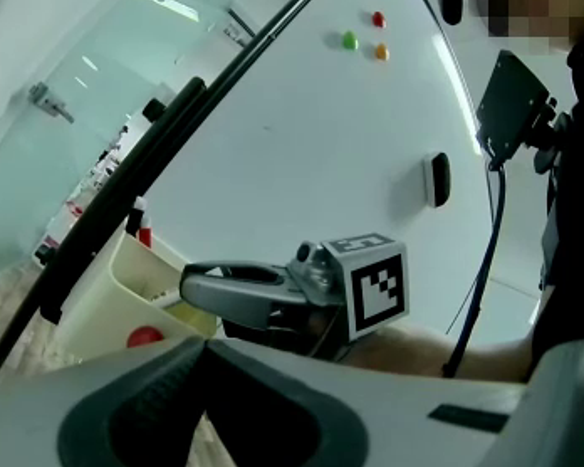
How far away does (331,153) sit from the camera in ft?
1.22

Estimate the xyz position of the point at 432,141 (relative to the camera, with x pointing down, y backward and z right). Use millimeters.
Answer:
(-186, -536, 311)

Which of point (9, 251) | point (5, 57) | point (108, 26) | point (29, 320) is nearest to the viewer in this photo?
point (29, 320)

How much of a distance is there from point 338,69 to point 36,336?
1.60m

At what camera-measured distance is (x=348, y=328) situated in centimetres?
20.4

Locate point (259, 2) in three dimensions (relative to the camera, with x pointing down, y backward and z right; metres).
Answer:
(-1.697, -1.471, -0.109)

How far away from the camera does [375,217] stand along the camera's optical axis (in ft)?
1.54

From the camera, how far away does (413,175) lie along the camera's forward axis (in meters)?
0.52

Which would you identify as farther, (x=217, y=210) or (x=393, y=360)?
(x=217, y=210)

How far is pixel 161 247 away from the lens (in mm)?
261

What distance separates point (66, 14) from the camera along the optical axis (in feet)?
1.22

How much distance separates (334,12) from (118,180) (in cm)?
39.2

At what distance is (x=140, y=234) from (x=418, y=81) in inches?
22.41

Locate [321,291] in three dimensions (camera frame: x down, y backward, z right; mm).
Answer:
(47, -214, 25)

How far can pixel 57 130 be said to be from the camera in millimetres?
661

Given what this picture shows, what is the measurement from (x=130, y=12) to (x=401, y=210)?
3.780 ft

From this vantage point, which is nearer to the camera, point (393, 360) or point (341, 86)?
point (393, 360)

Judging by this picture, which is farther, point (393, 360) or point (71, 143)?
point (71, 143)

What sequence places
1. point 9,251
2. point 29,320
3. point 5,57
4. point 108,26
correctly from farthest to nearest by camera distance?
1. point 9,251
2. point 108,26
3. point 5,57
4. point 29,320

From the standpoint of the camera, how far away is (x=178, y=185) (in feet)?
0.84

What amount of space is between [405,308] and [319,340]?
0.255 ft

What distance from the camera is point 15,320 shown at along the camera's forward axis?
6.80 inches

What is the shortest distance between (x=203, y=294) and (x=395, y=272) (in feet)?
0.51
